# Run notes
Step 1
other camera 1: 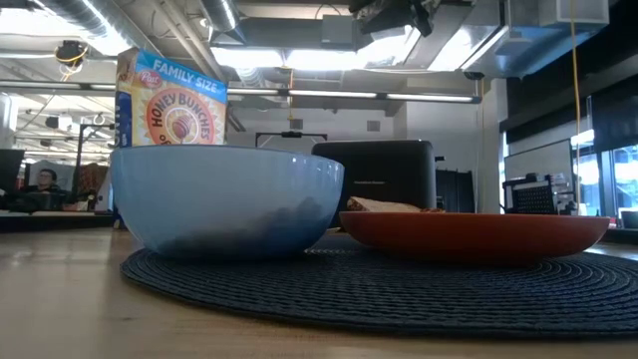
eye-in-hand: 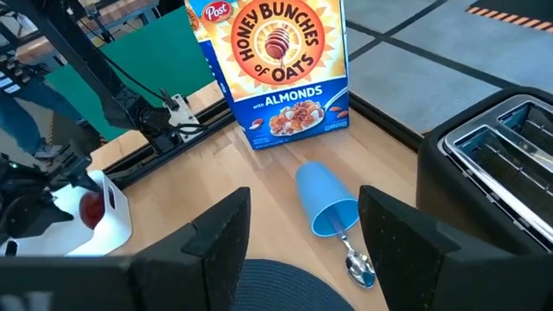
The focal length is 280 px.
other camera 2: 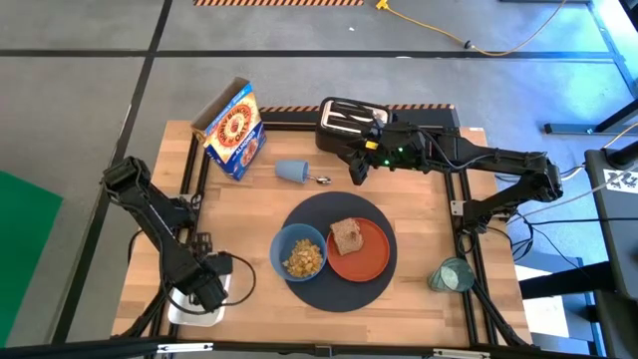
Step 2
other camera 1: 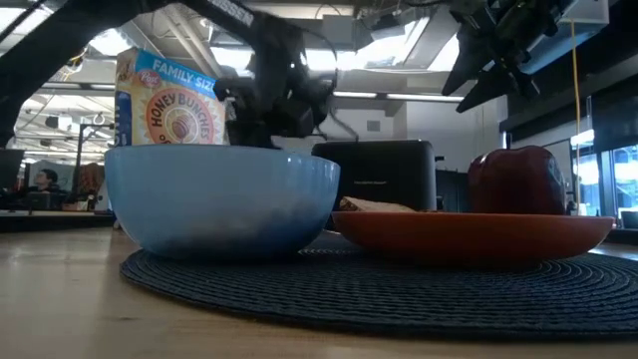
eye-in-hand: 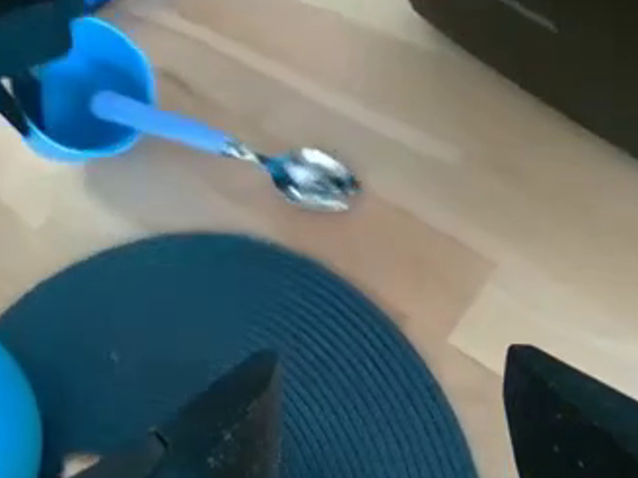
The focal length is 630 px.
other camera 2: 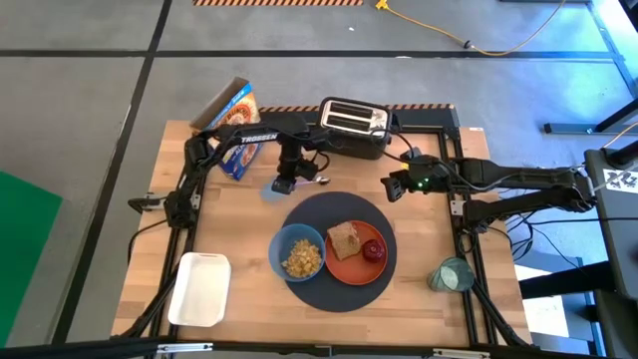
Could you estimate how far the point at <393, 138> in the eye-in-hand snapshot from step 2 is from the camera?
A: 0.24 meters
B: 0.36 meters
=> B
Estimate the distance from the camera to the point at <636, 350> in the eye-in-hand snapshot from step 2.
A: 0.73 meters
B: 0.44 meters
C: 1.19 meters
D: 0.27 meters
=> D
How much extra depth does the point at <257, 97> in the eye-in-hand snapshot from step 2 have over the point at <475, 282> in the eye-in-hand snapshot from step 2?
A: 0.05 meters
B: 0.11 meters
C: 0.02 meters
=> B
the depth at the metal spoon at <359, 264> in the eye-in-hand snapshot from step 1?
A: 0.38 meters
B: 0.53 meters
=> A
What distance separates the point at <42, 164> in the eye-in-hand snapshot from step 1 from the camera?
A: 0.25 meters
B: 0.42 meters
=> B
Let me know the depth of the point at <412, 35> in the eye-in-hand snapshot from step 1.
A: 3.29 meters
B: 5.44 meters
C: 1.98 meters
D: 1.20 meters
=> C
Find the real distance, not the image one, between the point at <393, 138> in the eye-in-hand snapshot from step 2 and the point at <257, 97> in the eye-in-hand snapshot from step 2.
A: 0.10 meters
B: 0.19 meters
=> A
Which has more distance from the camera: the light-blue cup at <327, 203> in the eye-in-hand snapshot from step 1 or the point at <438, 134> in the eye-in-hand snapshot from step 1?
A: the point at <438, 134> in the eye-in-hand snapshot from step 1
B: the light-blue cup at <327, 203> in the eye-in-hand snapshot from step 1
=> B
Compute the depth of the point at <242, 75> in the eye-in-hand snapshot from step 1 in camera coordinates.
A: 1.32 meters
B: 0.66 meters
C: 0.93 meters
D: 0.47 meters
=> D
